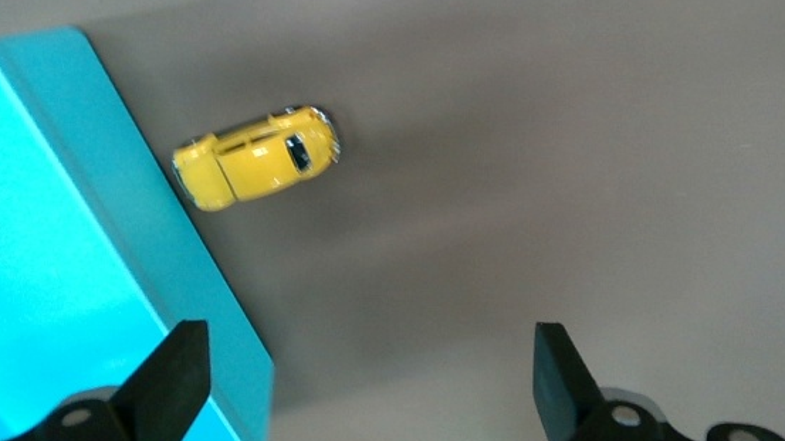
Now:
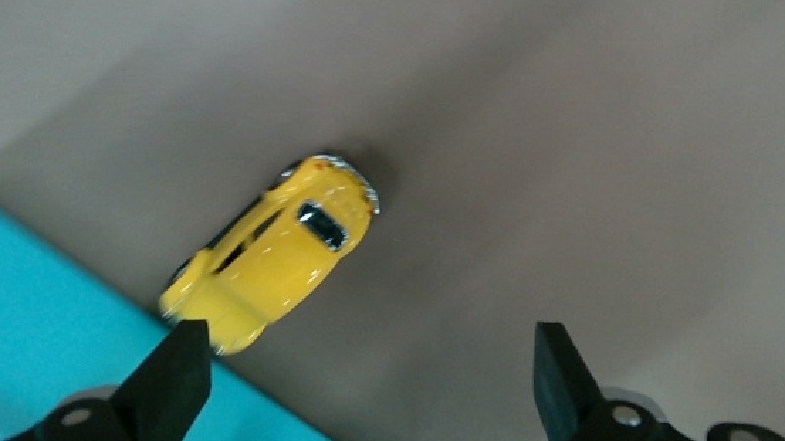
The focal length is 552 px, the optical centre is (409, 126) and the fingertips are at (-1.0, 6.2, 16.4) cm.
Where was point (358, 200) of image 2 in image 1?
[326, 148]
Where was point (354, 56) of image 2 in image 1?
[365, 55]
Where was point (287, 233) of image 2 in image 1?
[274, 149]
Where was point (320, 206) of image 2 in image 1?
[302, 141]
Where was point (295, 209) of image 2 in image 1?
[286, 136]
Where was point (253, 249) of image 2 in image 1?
[248, 150]
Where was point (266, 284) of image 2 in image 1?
[246, 175]
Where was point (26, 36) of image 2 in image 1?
out of view
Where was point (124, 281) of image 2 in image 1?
[153, 134]
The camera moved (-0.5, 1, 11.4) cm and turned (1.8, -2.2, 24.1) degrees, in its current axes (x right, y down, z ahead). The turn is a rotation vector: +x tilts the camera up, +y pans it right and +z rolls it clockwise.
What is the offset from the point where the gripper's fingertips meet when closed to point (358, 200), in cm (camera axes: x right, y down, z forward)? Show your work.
In image 1: (326, 148)
Lens distortion: small
With the camera's turn undone = (326, 148) rotated by (-1.8, 2.2, -24.1) degrees = (367, 192)
Shift in x = 367 - 358 = 9 px, too small to triangulate
Estimated depth ≈ 24.9 cm
Right of the camera = (x - centre x) * depth / focal length = (358 - 409) * 24.9 / 552 = -2.3 cm
Down from the camera = (y - centre y) * depth / focal length = (200 - 126) * 24.9 / 552 = 3.3 cm
From the fingertips = (right, down, depth) - fingertips = (-2.3, 3.3, 24.9) - (-1.0, 6.2, 16.4) = (-1.3, -2.9, 8.5) cm
Would the fingertips close on that exact spot? no
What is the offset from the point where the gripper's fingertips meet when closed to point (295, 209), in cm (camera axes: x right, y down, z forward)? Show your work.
In image 1: (286, 136)
Lens distortion: small
With the camera's turn undone = (286, 136) rotated by (-1.8, 2.2, -24.1) degrees = (325, 197)
Shift in x = 325 - 295 = 30 px
Pixels from centre = 325 - 409 = -84 px
Depth = (focal length * move right - pixels from centre * move ahead) / shift = (552 * (-0.5) - (-84) * 11.4) / 30 = (-276 - (-957.6)) / 30 = 681.6 / 30 = 22.7 cm
Right of the camera = (x - centre x) * depth / focal length = (295 - 409) * 22.7 / 552 = -4.7 cm
Down from the camera = (y - centre y) * depth / focal length = (209 - 126) * 22.7 / 552 = 3.4 cm
From the fingertips = (right, down, depth) - fingertips = (-4.7, 3.4, 22.7) - (-1.0, 6.2, 16.4) = (-3.7, -2.8, 6.3) cm
Would the fingertips close on that exact spot? no
